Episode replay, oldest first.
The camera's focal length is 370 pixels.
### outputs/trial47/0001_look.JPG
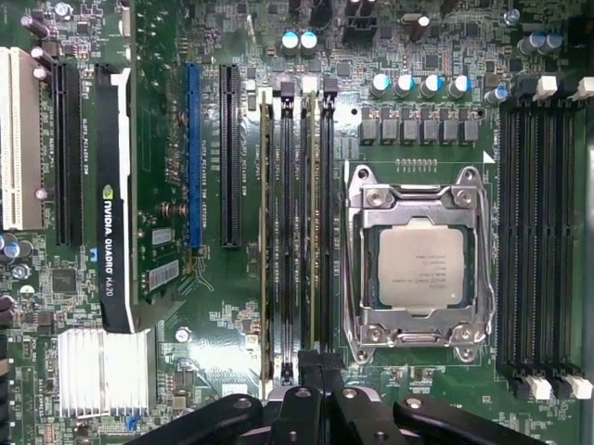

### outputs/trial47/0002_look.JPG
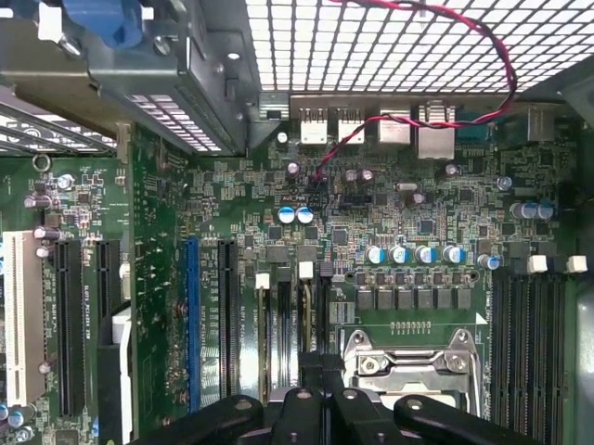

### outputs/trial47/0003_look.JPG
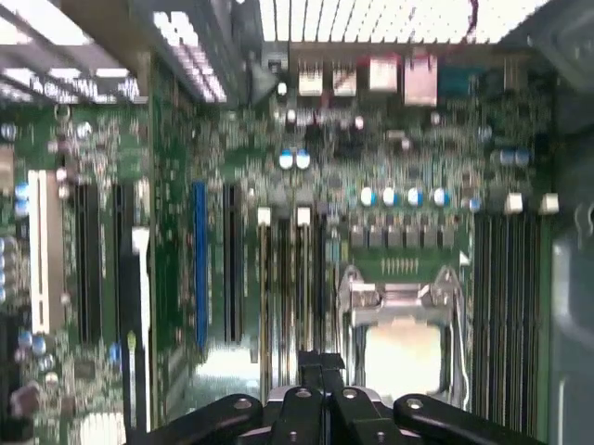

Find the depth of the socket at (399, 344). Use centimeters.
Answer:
20.7 cm
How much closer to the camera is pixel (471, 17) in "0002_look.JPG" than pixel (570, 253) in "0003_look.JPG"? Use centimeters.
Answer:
11.5 cm
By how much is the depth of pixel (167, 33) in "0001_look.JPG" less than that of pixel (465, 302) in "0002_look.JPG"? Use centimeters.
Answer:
4.3 cm
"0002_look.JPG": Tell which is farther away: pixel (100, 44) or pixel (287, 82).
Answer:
pixel (287, 82)
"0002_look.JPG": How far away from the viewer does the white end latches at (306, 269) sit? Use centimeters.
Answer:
17.3 cm
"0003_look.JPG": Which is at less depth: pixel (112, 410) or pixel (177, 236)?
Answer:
pixel (177, 236)
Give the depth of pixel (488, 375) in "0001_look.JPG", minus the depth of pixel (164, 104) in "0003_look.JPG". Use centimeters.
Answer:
4.3 cm
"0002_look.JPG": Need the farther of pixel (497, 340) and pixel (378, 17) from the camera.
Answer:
pixel (497, 340)
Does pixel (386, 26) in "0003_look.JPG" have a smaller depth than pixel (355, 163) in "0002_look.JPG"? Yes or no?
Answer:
yes
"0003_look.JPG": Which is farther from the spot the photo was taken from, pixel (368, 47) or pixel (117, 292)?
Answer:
pixel (117, 292)
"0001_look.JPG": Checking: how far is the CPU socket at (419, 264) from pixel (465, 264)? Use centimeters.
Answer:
2.4 cm
